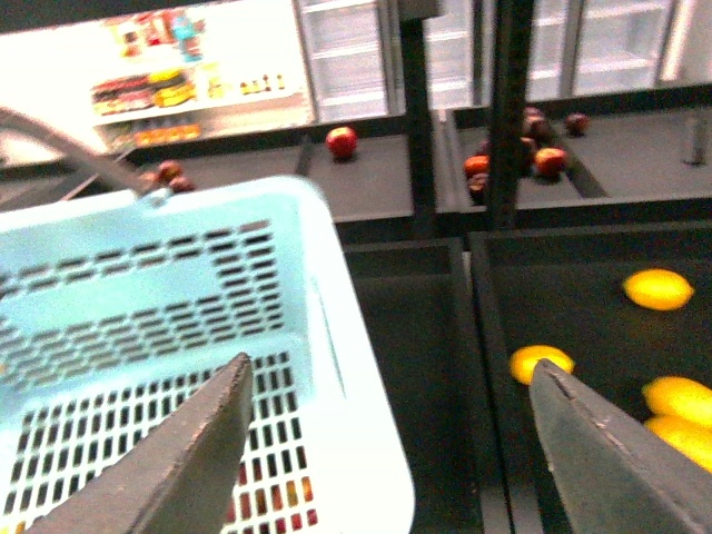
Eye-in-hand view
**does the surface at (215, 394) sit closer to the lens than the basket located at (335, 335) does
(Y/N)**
Y

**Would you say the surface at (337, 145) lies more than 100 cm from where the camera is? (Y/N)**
Y

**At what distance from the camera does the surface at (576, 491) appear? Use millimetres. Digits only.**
82

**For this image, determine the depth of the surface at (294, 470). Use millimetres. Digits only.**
399

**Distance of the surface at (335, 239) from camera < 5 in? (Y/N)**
N

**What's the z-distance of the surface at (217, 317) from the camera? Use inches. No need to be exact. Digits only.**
17

